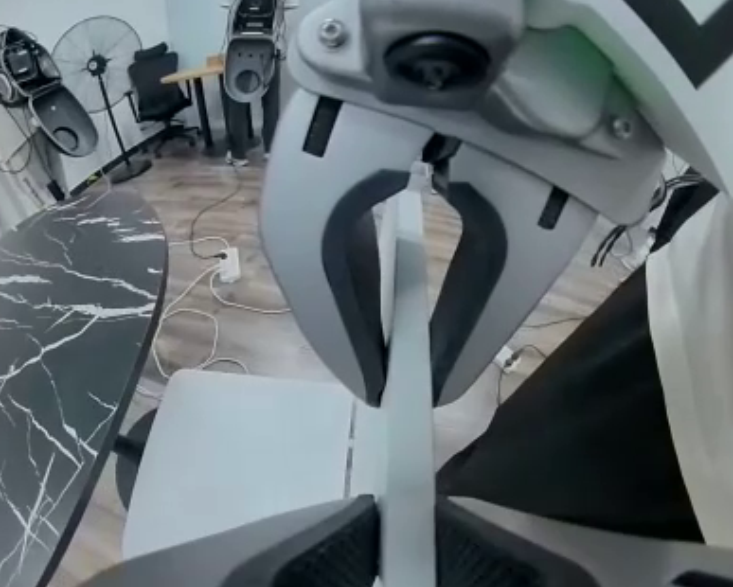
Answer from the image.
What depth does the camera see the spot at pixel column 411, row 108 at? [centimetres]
8.7 centimetres.
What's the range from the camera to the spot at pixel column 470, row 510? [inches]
2.2 inches.
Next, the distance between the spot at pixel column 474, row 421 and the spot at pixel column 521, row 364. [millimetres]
376 millimetres.
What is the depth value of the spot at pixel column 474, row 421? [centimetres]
94.2 centimetres.
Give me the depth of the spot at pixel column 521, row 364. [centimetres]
111.8 centimetres.
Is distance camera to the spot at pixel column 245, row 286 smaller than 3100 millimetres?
Yep.
